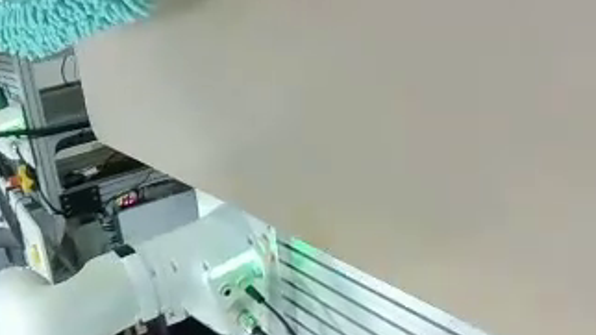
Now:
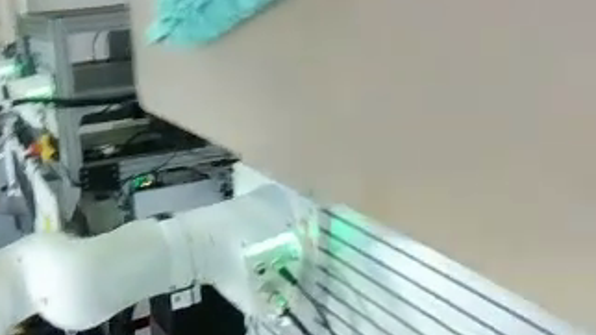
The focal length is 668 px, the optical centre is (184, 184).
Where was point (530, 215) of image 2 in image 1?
[453, 232]
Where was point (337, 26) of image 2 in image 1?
[251, 51]
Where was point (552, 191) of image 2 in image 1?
[471, 207]
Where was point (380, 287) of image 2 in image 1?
[344, 298]
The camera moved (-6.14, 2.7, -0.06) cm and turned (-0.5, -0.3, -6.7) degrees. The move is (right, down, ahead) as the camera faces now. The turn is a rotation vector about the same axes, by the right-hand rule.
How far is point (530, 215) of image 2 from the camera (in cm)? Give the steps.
In image 1: (453, 232)
Lens distortion: too large to triangulate
Depth by eye ≈ 41.1 cm
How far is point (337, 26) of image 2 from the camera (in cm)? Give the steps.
In image 1: (251, 51)
Lens distortion: too large to triangulate
Depth by eye ≈ 57.2 cm
